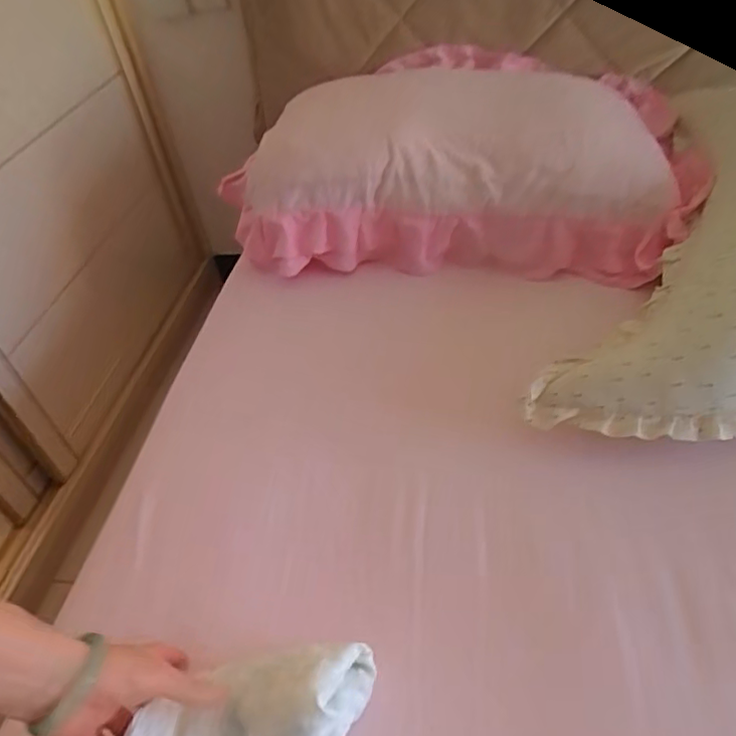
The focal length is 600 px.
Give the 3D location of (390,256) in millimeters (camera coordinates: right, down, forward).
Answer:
(36, -176, 954)

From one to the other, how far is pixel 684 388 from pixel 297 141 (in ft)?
2.431

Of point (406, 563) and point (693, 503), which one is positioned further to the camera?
point (406, 563)

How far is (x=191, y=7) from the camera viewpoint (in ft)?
4.277

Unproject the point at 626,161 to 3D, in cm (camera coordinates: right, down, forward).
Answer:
(35.7, -28.5, 83.1)

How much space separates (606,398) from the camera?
2.104ft

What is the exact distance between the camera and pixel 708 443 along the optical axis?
62.1 cm

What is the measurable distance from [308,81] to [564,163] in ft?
2.357

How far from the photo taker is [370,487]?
2.356ft

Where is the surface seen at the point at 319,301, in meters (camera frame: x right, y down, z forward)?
(-0.077, -0.105, 0.948)

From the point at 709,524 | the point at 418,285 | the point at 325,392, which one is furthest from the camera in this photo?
the point at 418,285

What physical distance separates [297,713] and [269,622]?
231 millimetres

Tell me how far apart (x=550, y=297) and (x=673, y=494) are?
38.8cm

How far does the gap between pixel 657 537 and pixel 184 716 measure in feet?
1.550

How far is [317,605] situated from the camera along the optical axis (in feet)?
2.239

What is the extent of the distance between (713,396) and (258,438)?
0.513 m

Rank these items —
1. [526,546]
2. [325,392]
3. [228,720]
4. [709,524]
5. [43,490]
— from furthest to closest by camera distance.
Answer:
1. [43,490]
2. [325,392]
3. [526,546]
4. [709,524]
5. [228,720]

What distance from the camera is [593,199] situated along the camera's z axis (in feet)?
2.758

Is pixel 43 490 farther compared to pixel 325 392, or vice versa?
pixel 43 490

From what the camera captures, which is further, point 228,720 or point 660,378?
point 660,378

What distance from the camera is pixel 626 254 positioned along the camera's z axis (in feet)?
2.950

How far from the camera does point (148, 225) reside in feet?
5.088

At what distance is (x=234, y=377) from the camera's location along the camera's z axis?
791 millimetres
